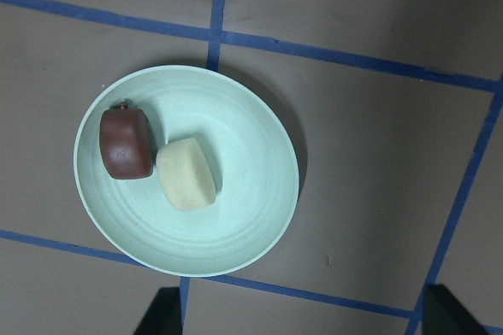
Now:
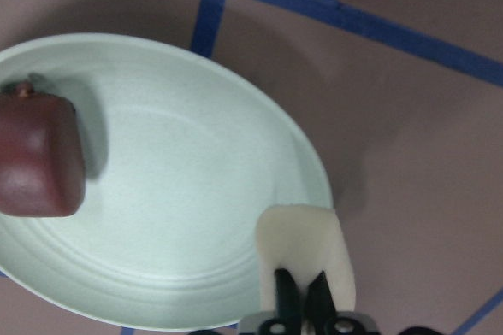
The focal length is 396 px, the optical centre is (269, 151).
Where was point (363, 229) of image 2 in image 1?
[328, 182]
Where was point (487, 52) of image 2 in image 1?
[361, 52]
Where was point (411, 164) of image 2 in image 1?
[343, 128]
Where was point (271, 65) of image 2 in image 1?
[248, 78]
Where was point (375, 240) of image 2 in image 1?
[339, 190]
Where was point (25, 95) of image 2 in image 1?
[123, 108]
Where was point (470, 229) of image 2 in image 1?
[399, 172]
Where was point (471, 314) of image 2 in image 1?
[431, 251]
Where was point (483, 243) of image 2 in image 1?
[412, 183]
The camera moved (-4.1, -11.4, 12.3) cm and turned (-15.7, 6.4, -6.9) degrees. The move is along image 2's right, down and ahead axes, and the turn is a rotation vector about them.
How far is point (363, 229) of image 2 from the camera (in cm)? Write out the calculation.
In image 1: (328, 182)
Lens distortion: small
With the camera's turn undone = (328, 182) rotated by (15.7, -6.4, 6.9) degrees = (286, 77)
Shift in y = 77 - 229 = -152 px
Pixels from centre = 77 - 151 = -74 px
Depth = (focal length * move down - pixels from centre * move ahead) / shift = (396 * (-11.4) - (-74) * 12.3) / (-152) = (-4514.4 - (-910.2)) / (-152) = -3604.2 / (-152) = 23.7 cm
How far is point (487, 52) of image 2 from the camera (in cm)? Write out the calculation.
In image 1: (361, 52)
Lens distortion: small
With the camera's turn undone = (361, 52) rotated by (15.7, -6.4, 6.9) degrees = (342, -60)
Shift in x = 342 - 487 = -145 px
Pixels from centre = 342 - 269 = 73 px
Depth = (focal length * move right - pixels from centre * move ahead) / shift = (396 * (-4.1) - 73 * 12.3) / (-145) = (-1623.6 - 897.9) / (-145) = -2521.5 / (-145) = 17.4 cm
